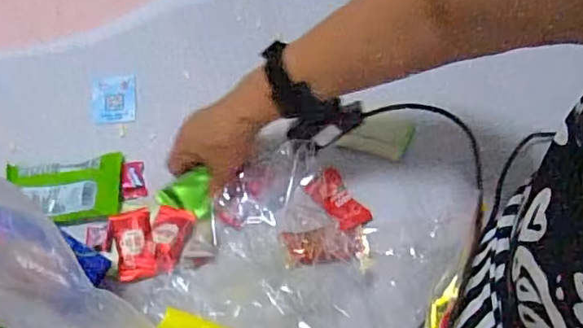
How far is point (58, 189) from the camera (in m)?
0.578
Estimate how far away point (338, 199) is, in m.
0.584
